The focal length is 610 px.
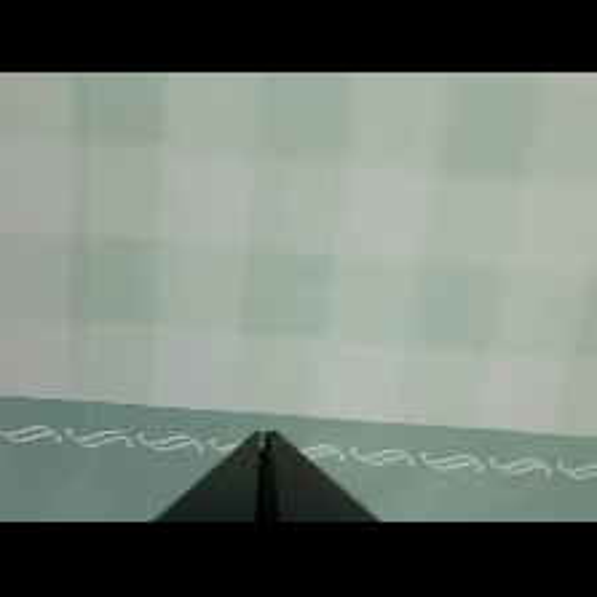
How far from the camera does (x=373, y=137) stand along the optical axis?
288mm

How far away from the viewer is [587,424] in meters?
0.33

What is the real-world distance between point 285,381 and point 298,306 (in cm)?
4.0

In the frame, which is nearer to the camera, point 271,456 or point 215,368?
point 271,456

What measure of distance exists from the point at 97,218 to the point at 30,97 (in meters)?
0.06

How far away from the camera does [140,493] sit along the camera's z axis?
32.1 centimetres

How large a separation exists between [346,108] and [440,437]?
0.17 m

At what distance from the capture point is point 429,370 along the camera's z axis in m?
0.32

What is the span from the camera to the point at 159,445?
0.32 meters

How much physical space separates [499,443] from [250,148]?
0.20m

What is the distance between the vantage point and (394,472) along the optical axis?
32.8 centimetres

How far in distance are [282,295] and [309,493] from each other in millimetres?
167

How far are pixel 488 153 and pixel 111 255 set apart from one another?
0.602 ft

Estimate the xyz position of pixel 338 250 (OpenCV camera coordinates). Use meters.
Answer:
(0.019, -0.023, 0.299)

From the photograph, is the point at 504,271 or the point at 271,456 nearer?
the point at 271,456

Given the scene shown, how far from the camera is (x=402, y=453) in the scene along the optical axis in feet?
1.07

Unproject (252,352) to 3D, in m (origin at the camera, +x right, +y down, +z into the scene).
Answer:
(-0.023, 0.027, 0.308)

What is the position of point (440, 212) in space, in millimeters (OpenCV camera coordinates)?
(67, -41, 299)

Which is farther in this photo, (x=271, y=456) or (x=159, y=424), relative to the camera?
(x=159, y=424)

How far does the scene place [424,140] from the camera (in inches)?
11.45

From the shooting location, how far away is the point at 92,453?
0.31 metres
